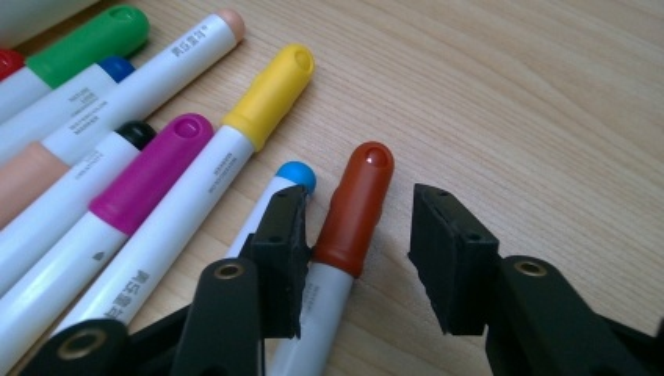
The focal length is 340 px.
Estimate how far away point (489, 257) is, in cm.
6.8
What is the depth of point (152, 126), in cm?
13.5
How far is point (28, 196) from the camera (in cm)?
11.0
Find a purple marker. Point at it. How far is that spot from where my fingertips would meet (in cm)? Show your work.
Where the fingertips would meet: at (358, 207), depth ≈ 11.2 cm
Purple marker: at (38, 298), depth ≈ 9.8 cm
Ahead = object depth - fingertip depth = 9.8 - 11.2 = -1.4 cm
Right of the fingertips ≈ -9.3 cm
Down from the fingertips ≈ 2.5 cm
Distance = √(ahead² + right² + down²) = √((-1.4)² + (-9.3)² + 2.5²) = 9.7 cm
